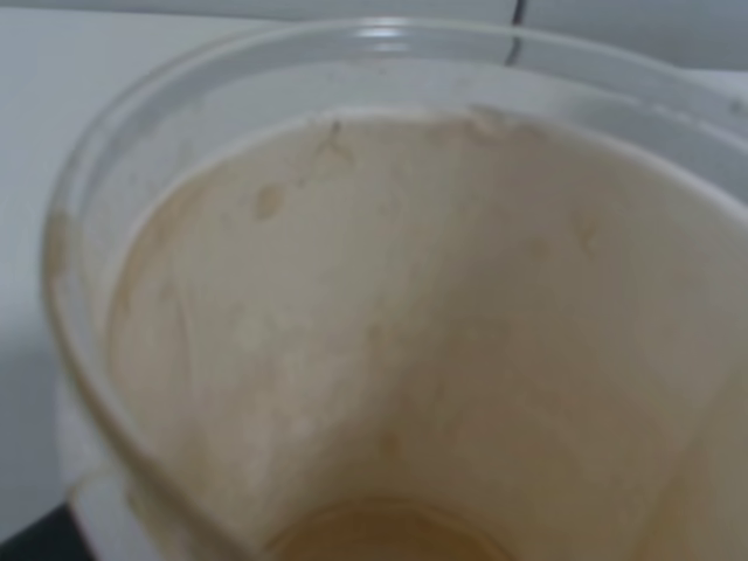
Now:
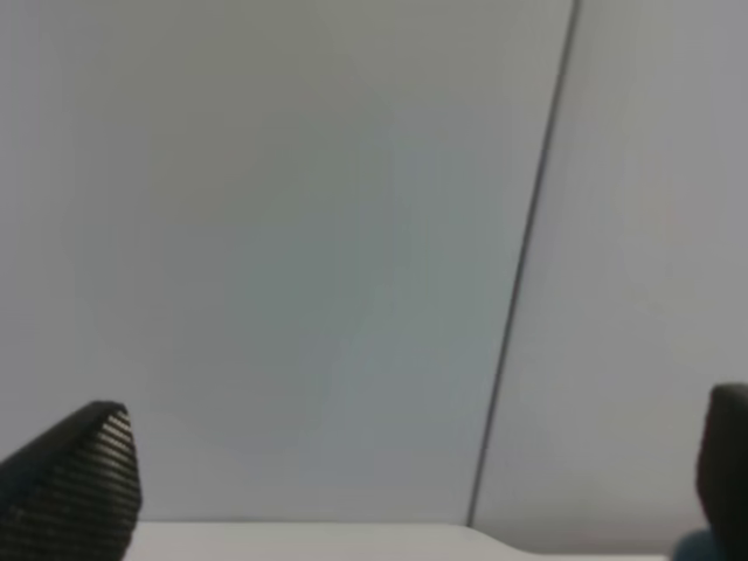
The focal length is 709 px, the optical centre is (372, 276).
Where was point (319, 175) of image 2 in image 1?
out of view
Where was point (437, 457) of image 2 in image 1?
out of view
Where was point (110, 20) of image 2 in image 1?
out of view
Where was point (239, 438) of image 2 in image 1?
out of view
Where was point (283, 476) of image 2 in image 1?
out of view
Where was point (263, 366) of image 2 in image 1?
out of view
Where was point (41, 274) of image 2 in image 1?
out of view
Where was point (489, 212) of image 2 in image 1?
out of view
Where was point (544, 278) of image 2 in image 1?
out of view
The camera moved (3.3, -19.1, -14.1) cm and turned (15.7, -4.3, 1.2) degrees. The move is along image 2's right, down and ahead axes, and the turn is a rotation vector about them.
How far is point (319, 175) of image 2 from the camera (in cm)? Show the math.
Same point in image 1: out of view, so can't triangulate
Depth by eye ~ 45.0 cm
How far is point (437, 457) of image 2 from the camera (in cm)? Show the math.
Same point in image 1: out of view, so can't triangulate
Depth by eye ~ 52.9 cm
